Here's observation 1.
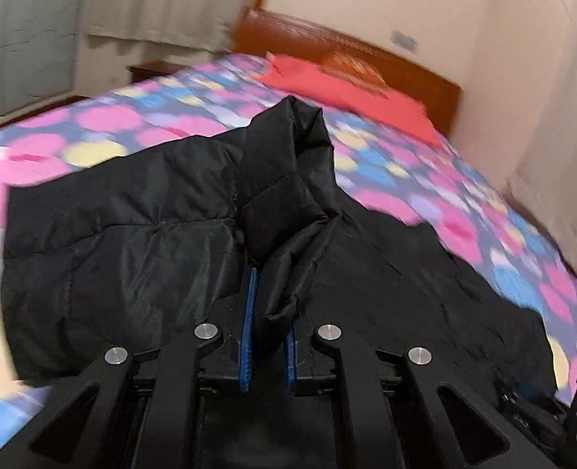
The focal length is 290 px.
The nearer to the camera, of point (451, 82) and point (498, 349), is point (498, 349).
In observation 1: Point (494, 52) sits 3.5 feet from the camera.
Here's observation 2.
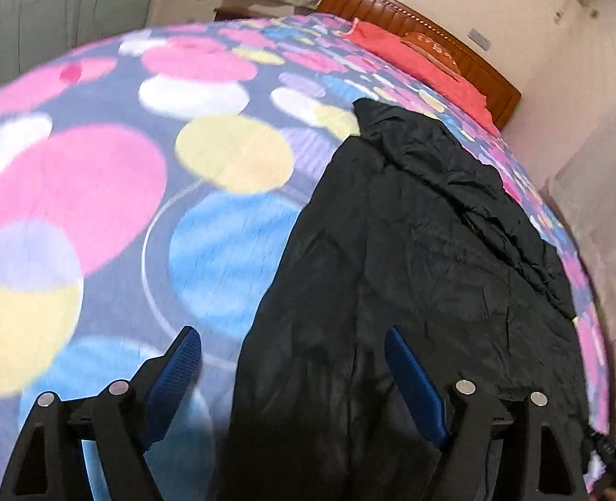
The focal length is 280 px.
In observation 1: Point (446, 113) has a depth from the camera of 5.0 feet.
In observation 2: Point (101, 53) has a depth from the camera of 0.8 feet.
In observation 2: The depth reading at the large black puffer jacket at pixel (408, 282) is 0.6 feet.
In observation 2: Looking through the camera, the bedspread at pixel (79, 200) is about 0.5 feet away.
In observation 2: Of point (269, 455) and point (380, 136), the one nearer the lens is point (269, 455).
